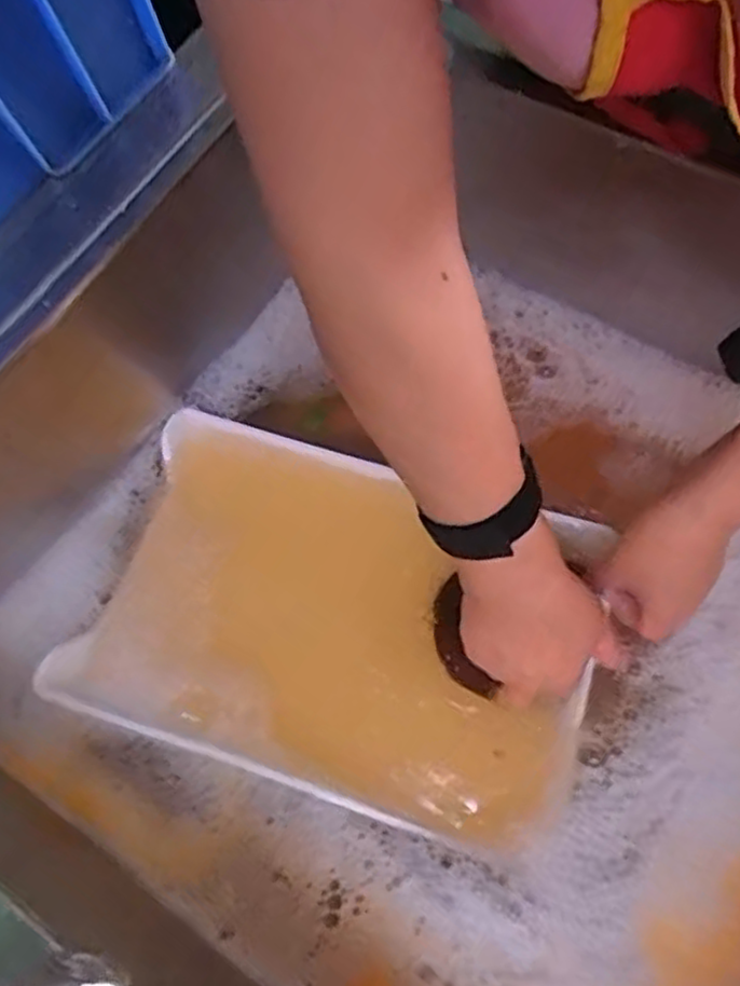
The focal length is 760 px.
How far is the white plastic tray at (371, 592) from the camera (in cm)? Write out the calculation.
Endpoints: (133, 554), (583, 718)
True size ≈ 33.3 cm
Size in pixels = √((583 − 133)² + (718 − 554)²) = 479 px
Distance from the camera = focal length × true size / size in pixels = 760 × 33.3 / 479 = 52.8 cm
